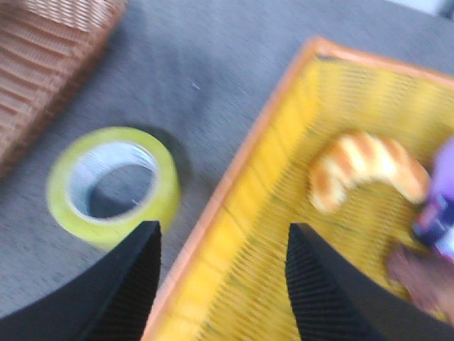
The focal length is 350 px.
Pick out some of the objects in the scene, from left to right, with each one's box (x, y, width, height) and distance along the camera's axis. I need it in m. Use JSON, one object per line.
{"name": "brown woven basket", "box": [0, 0, 127, 178], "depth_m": 0.408}
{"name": "yellow-green tape roll", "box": [47, 127, 132, 123], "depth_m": 0.323}
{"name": "yellow box", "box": [143, 38, 311, 303], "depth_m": 0.313}
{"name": "toy croissant", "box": [309, 131, 121, 82], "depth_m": 0.326}
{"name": "brown plush toy", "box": [387, 244, 67, 81], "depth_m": 0.293}
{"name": "purple bottle", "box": [413, 136, 41, 126], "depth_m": 0.300}

